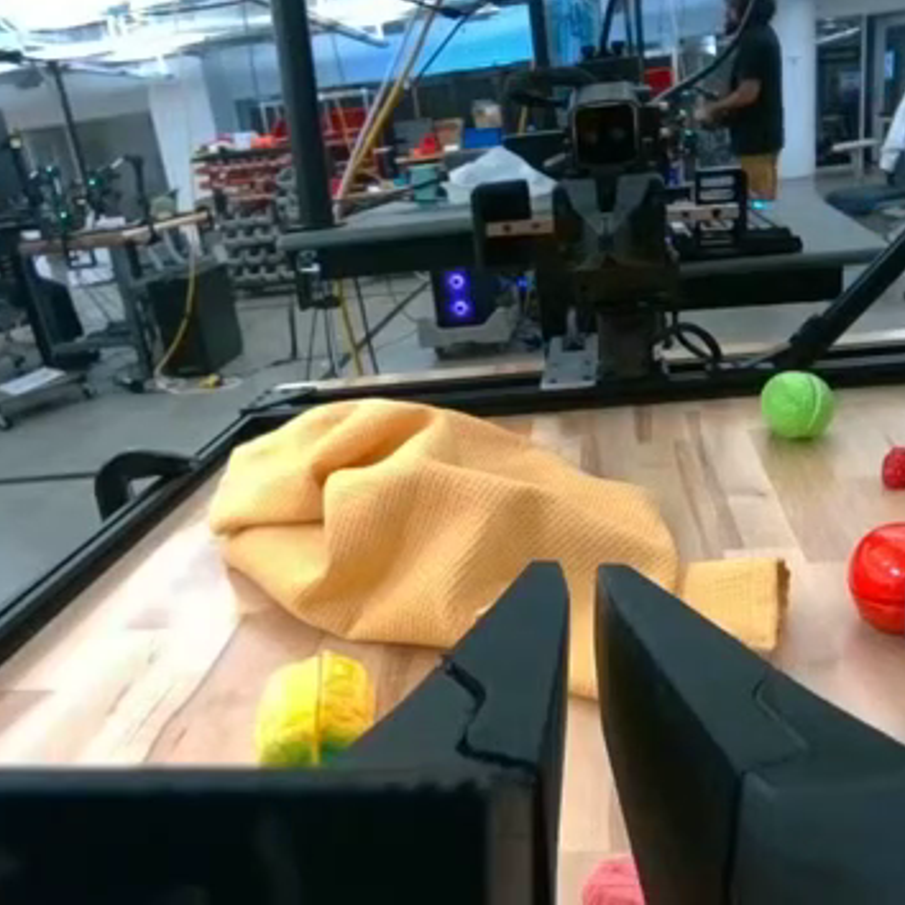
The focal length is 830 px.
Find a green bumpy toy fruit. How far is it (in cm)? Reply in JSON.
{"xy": [798, 402], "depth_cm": 61.3}
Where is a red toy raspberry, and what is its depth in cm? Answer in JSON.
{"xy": [901, 466], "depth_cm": 52.6}
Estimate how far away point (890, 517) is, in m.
0.502
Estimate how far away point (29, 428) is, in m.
3.653
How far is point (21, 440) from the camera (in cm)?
351.2
